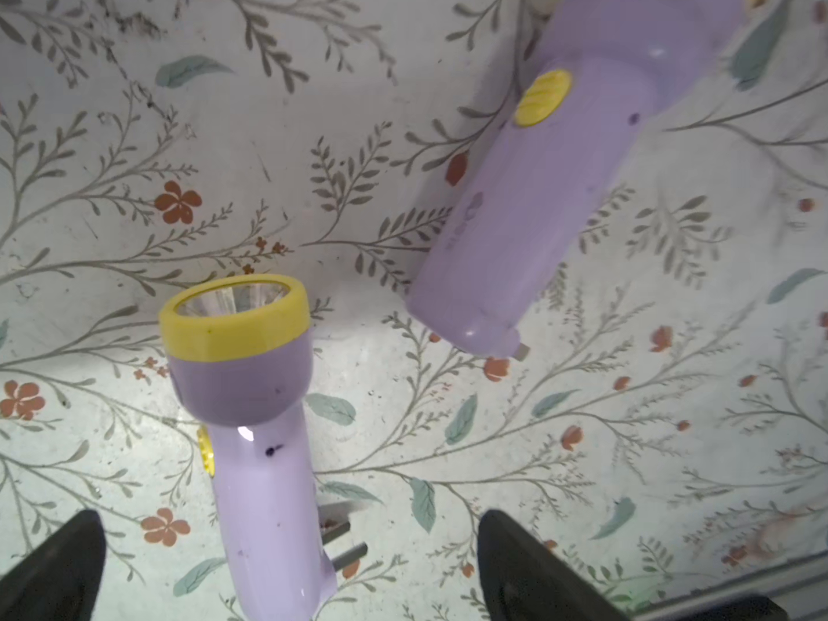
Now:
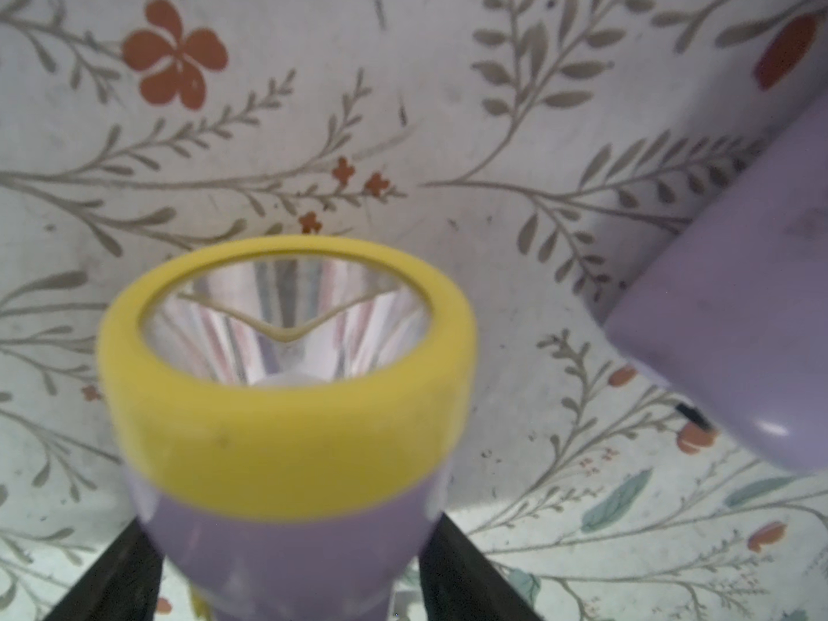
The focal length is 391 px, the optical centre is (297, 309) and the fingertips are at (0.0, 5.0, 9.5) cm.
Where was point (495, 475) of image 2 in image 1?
[380, 406]
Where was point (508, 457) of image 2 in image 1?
[385, 394]
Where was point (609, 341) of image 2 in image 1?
[412, 313]
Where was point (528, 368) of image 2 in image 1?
[381, 336]
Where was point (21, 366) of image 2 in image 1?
[101, 361]
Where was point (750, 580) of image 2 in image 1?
[576, 474]
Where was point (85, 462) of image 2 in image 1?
[135, 420]
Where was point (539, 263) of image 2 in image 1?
[370, 277]
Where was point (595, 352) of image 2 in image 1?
[415, 322]
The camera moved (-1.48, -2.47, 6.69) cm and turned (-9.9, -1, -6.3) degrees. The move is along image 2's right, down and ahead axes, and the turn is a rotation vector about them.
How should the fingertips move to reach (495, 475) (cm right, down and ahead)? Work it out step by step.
Same point in image 1: (380, 406)
Lens distortion: small
Corrected for the turn = (380, 406) rotated by (9.9, 1, 6.3) degrees = (377, 345)
Parallax in y = 345 − 475 = -130 px
Pixels from centre = 345 − 309 = 36 px
Depth = (focal length × move down − pixels from centre × move ahead) / parallax = (391 × (-2.47) − 36 × 6.69) / (-130) = (-965.77 − 240.84) / (-130) = -1206.61 / (-130) = 9.3 cm
Right of the camera ≈ 4.8 cm
Down from the camera ≈ 3.7 cm
Offset = (right, down, depth) − fingertips = (4.8, 3.7, 9.3) − (0.0, 5.0, 9.5) = (4.8, -1.3, -0.2) cm
Between the fingers? maybe
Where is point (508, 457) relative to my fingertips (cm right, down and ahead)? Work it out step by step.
Same point in image 1: (385, 394)
Lens distortion: small
Corrected for the turn = (385, 394) rotated by (9.9, 1, 6.3) degrees = (384, 335)
Parallax in x = 384 − 508 = -124 px
Pixels from centre = 384 − 297 = 87 px
Depth = (focal length × move right − pixels from centre × move ahead) / parallax = (391 × (-1.48) − 87 × 6.69) / (-124) = (-578.68 − 582.03) / (-124) = -1160.71 / (-124) = 9.4 cm
Right of the camera ≈ 5.1 cm
Down from the camera ≈ 3.3 cm
Offset = (right, down, depth) − fingertips = (5.1, 3.3, 9.4) − (0.0, 5.0, 9.5) = (5.1, -1.7, -0.1) cm
Between the fingers? no
